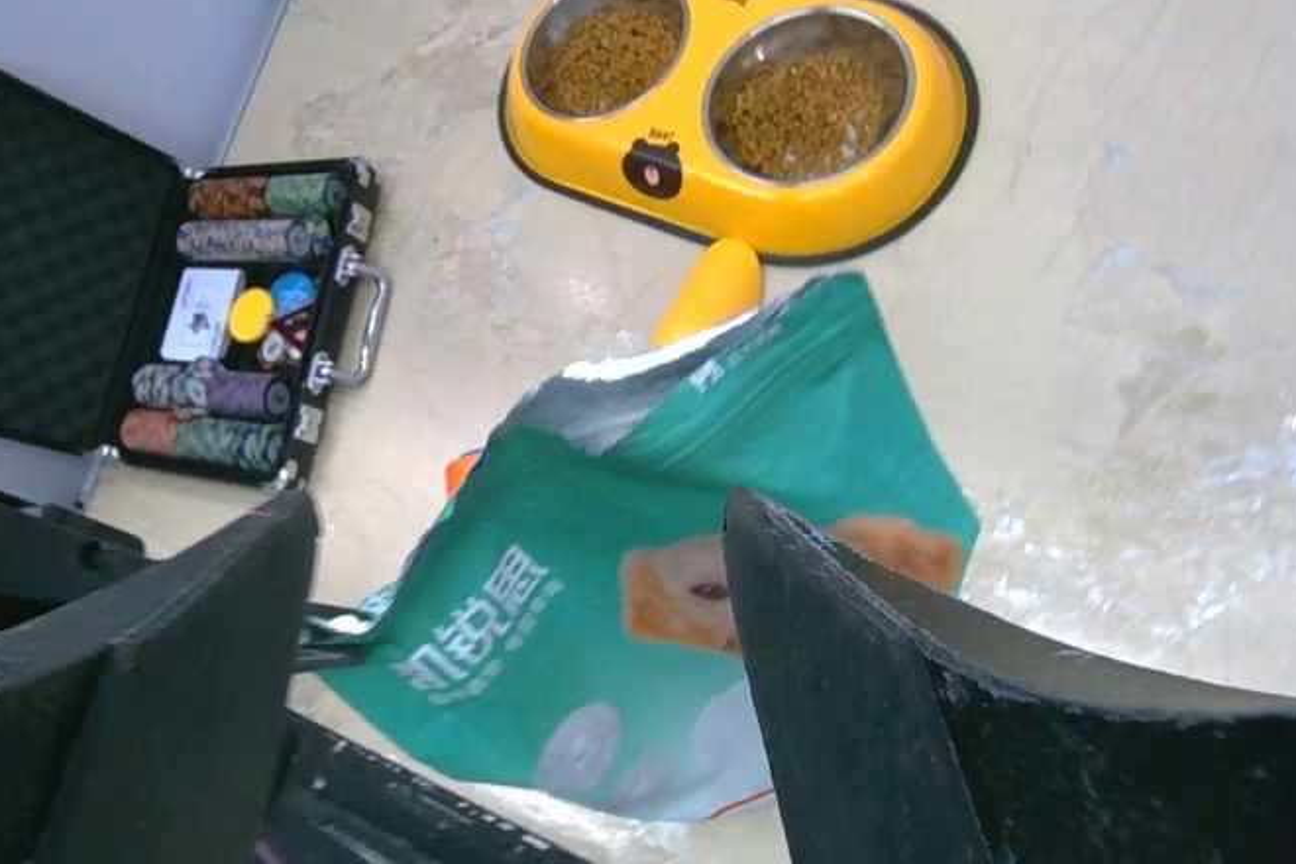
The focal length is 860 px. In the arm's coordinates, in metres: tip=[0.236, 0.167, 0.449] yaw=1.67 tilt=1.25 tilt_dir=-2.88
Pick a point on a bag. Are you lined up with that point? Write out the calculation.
Bag: pixel (550, 678)
Spot straight below the gripper: (827, 703)
Error right in the picture ≈ -0.058 m
Error up in the picture ≈ -0.006 m, ignoring height (the point only appears above the landing spot because of the viewpoint)
Picture right, in the arm's axes = (cos(yaw), sin(yaw)) = (cos(1.67), sin(1.67)) = (-0.099, 0.995)
Picture up, in the arm's axes = (-sin(yaw), cos(yaw)) = (-0.995, -0.099)
Move = error right × picture right + error up × picture up = -0.058 × (-0.099, 0.995) + (-0.006) × (-0.995, -0.099) = (0.012, -0.057) m
New position = tip + move = (0.236, 0.167) + (0.012, -0.057) = (0.248, 0.110) m
Length of the move = √(0.012² + (-0.057)²) = 0.058 m
Lined up (within 0.02 m)? 0.058 ≥ 0.02, so no
